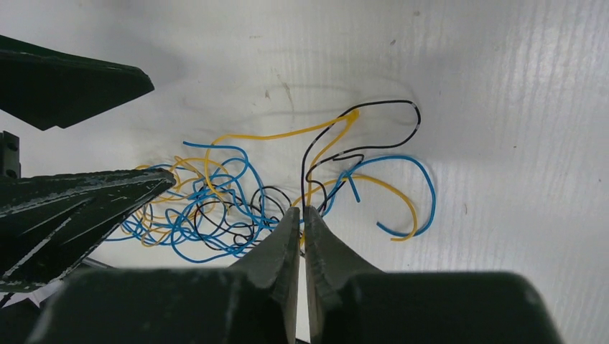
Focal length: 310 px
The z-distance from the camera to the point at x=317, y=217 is 4.8 in.
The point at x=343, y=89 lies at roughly 7.2 in from the camera.
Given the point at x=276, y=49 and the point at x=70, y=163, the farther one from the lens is the point at x=70, y=163.
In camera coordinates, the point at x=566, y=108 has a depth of 5.5 in.
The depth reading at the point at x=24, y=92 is 6.7 in.
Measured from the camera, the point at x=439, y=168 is 6.9 in away.
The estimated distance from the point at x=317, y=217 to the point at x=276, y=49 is 4.7 in.
